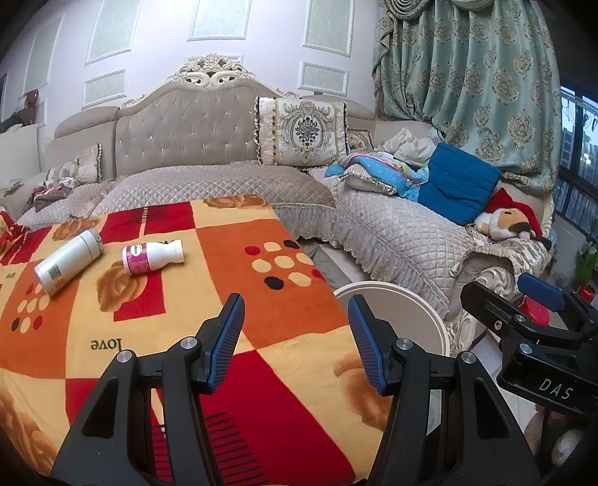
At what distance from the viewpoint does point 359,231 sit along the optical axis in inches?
44.25

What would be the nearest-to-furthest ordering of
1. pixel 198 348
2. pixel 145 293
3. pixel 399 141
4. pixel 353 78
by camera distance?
1. pixel 198 348
2. pixel 145 293
3. pixel 399 141
4. pixel 353 78

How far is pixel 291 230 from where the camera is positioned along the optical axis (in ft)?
4.273

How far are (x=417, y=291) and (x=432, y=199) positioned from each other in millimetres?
546

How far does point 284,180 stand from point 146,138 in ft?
3.516

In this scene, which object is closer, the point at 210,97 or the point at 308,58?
the point at 210,97

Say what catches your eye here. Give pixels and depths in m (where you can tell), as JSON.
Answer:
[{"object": "white bottle", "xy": [67, 261]}, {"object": "patterned blanket", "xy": [231, 269], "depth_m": 0.367}, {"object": "pink-labelled bottle", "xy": [151, 256], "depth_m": 0.319}]

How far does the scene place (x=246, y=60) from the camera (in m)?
1.396

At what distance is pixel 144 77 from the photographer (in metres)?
1.153

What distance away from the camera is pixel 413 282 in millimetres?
777

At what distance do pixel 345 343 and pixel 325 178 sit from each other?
134.0cm

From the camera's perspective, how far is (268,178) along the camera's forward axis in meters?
1.213

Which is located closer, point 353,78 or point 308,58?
point 308,58

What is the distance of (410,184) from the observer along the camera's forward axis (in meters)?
1.094

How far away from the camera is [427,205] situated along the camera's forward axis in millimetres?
1025

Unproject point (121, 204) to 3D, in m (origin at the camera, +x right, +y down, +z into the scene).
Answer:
(-0.890, -0.202, 0.914)

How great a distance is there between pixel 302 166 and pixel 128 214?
1273 mm

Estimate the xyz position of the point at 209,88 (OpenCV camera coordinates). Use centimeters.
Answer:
(-64.6, -116.1, 134.6)
